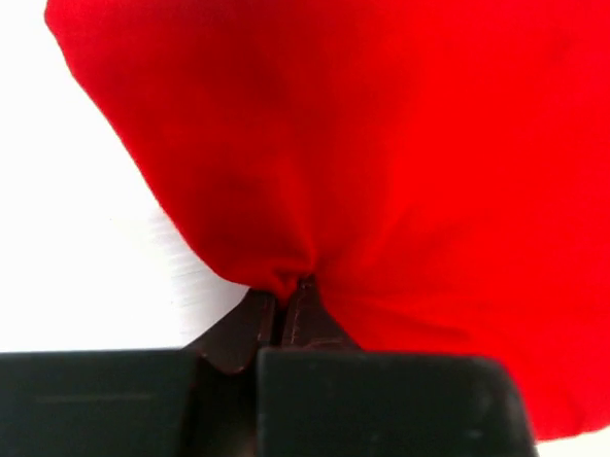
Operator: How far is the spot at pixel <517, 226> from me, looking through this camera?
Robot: Close to 145 mm.
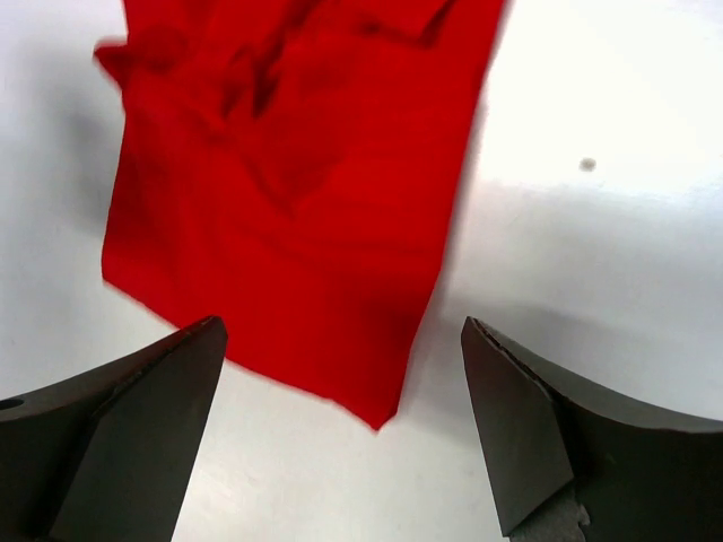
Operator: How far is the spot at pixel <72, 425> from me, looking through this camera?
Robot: Close to 71 mm.
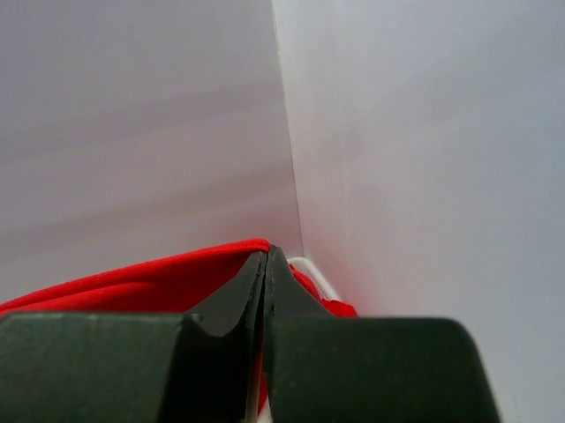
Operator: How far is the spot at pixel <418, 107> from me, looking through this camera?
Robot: Close to 369 mm.
